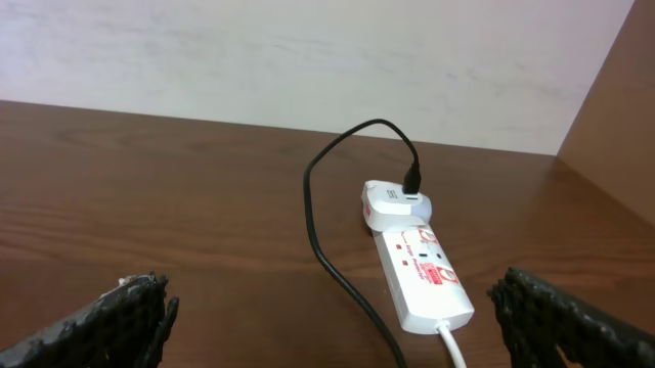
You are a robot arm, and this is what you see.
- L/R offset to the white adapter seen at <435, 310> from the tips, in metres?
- For the white adapter seen at <435, 310>: 0.089 m right.
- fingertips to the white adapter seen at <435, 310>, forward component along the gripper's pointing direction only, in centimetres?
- Looks like 12.9 cm.
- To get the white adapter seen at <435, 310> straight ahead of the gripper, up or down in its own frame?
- In the gripper's own frame, pointing straight at the white adapter seen at <435, 310> requires the gripper to move down.
